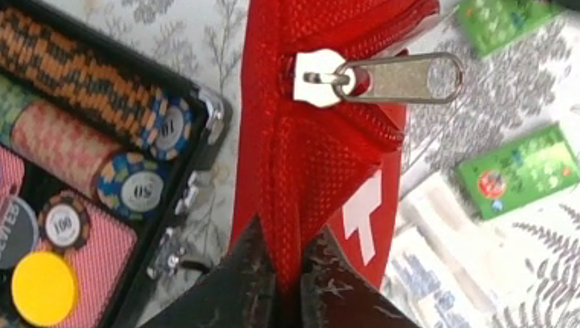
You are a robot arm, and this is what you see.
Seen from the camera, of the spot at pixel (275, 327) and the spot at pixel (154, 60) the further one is the spot at pixel (154, 60).
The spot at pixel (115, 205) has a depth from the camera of 16.4 inches.
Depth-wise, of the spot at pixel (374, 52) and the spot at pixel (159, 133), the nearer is the spot at pixel (374, 52).
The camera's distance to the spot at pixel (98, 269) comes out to 17.1 inches.
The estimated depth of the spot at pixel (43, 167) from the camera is 16.7 inches.
